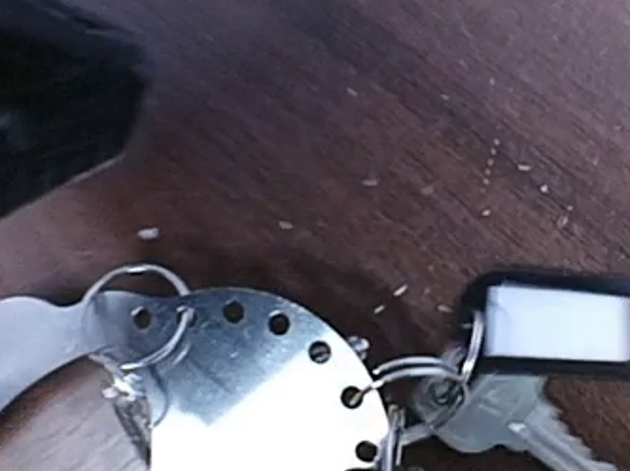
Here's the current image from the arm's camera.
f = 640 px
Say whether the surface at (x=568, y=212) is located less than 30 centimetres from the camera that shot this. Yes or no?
yes
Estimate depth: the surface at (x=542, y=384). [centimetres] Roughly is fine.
12 centimetres
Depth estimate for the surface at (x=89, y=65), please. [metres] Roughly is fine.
0.06 metres
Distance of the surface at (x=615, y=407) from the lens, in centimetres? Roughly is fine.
12 centimetres
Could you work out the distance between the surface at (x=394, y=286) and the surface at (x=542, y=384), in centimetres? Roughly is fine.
4 centimetres
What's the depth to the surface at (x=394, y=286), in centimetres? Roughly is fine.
13 centimetres
